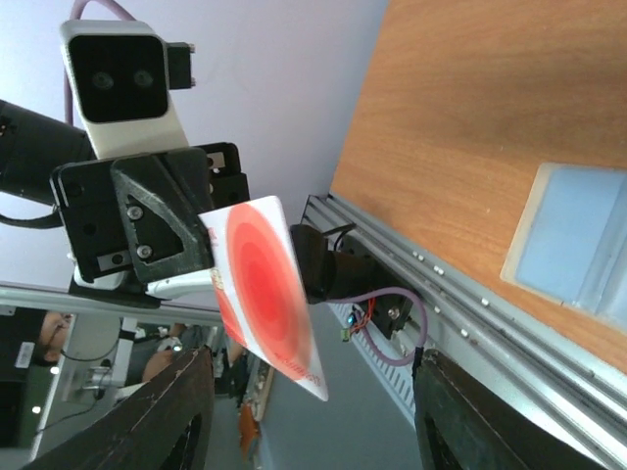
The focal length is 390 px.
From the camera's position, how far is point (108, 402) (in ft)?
2.72

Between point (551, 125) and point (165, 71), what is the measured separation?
304 millimetres

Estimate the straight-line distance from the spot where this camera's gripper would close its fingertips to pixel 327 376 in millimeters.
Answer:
526

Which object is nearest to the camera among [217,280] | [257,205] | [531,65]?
[257,205]

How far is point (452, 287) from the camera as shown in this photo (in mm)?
395

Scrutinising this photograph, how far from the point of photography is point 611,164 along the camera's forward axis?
10.66 inches

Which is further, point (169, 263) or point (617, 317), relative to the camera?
point (617, 317)

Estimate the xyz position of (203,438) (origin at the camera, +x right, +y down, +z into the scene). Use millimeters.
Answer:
(-25, 49, 90)

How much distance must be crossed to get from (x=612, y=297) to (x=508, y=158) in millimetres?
154

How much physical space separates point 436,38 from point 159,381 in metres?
0.54

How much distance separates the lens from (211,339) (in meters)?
1.30

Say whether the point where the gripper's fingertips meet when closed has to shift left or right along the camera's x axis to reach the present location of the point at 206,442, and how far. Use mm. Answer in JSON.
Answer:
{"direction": "left", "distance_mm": 26}

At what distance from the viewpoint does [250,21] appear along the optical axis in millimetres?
652

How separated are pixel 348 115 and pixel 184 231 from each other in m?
0.66

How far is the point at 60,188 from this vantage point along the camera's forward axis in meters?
0.19

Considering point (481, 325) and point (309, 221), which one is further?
point (309, 221)

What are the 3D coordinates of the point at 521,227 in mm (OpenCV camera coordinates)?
(179, -4, 324)

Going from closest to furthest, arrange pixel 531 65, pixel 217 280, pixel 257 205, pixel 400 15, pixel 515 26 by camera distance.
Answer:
pixel 257 205 → pixel 217 280 → pixel 531 65 → pixel 515 26 → pixel 400 15

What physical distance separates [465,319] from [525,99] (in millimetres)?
211

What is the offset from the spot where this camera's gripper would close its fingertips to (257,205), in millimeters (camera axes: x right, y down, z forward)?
(-15, -41, 8)

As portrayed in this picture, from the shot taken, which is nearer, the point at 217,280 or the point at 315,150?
the point at 217,280

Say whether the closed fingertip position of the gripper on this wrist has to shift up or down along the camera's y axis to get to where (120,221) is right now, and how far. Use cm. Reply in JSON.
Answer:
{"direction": "up", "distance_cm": 3.9}

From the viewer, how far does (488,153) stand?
1.242ft

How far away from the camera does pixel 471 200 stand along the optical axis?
388 mm

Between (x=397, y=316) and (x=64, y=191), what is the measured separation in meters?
0.36

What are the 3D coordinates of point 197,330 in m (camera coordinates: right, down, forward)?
(-0.429, 0.372, 1.456)

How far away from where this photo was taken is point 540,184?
31.5 cm
